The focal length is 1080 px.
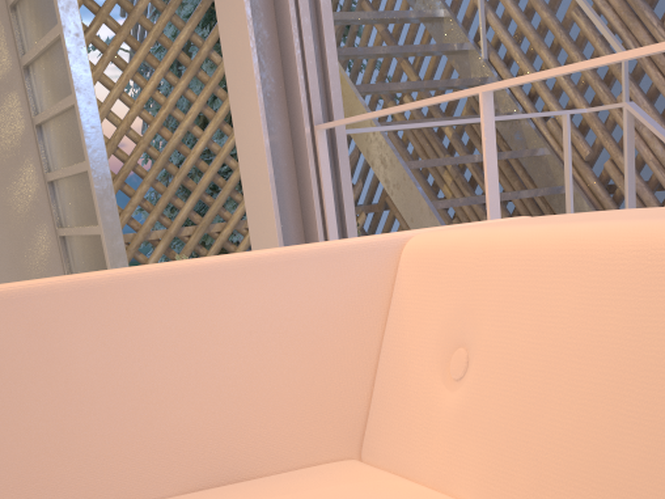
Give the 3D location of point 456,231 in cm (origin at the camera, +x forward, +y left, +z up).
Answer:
(74, -8, 1)

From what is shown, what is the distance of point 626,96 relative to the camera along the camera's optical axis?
316cm

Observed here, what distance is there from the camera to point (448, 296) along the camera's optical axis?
71cm

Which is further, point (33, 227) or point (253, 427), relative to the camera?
point (33, 227)

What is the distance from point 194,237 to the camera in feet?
13.6

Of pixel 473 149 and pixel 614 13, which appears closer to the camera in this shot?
pixel 614 13

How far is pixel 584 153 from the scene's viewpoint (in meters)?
3.35

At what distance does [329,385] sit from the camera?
772mm

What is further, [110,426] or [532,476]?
[110,426]

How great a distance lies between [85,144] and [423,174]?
4.46 feet

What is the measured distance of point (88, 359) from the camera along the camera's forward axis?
27.8 inches

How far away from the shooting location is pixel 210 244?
5.70m

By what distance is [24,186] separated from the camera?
3.78 metres

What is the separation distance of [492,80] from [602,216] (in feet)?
10.0

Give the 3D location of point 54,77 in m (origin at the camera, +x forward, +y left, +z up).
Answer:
(3.43, 0.77, 0.44)

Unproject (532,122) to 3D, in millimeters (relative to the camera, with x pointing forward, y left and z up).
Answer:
(3521, -603, 357)

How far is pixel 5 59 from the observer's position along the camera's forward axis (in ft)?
12.4

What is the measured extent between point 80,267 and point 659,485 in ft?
10.8

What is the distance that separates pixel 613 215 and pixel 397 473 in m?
0.21

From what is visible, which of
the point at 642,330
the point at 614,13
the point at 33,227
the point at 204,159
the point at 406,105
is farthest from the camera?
the point at 204,159

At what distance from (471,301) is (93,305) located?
0.23 m

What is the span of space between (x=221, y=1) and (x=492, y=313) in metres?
1.58

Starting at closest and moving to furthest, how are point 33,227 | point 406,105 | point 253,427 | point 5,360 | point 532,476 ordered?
point 532,476
point 5,360
point 253,427
point 406,105
point 33,227
